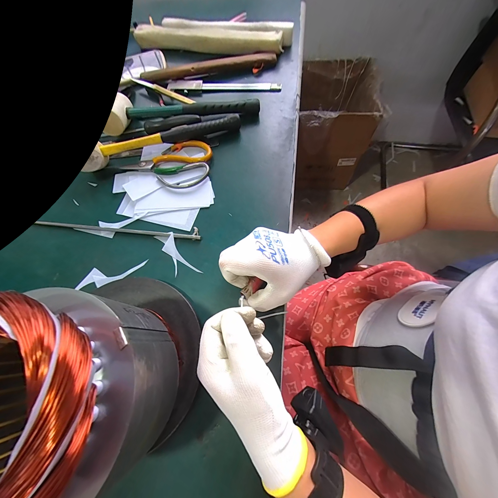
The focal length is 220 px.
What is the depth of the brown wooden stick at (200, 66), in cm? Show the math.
Opposite edges: (140, 78), (277, 58)
True size ≈ 28.4 cm
Size in the image = √((277 − 140)² + (78 − 58)²) = 138 px
Depth = focal length × true size / size in the image = 220 × 28.4 / 138 = 45.3 cm
